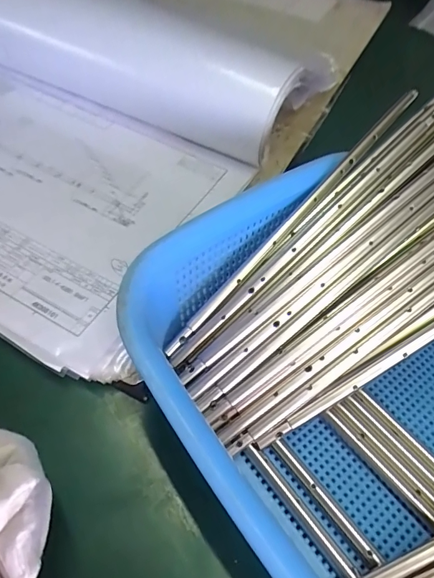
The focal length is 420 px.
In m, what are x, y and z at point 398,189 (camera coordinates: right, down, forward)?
(0.101, -0.055, 0.235)

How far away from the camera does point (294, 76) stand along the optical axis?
0.306 m

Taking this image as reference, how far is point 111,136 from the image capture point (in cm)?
34.7

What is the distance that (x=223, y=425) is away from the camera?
222 mm

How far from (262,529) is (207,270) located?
0.454ft

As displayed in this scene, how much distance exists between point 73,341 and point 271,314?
116mm

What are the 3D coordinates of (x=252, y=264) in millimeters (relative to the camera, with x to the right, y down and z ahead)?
(21, -14, 243)

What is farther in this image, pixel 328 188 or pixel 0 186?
pixel 0 186

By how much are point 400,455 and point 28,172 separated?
30.9 cm

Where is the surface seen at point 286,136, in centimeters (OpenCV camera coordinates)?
(6.3, -13.7, 38.0)

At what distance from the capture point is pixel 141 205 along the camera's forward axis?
0.312 meters

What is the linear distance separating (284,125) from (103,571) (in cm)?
35.5

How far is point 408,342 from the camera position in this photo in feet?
0.724

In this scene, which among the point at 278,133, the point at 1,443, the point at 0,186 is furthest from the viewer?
the point at 278,133

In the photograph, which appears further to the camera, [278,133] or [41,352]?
[278,133]

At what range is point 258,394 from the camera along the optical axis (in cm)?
22.1

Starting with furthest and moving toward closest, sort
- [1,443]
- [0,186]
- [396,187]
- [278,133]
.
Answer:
1. [278,133]
2. [0,186]
3. [396,187]
4. [1,443]

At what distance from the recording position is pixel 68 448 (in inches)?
8.80

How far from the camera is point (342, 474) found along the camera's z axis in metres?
0.224

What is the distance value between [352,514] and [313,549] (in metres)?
0.027

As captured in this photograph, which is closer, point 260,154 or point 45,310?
point 45,310

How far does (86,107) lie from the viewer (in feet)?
1.171

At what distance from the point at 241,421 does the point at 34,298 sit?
145 mm
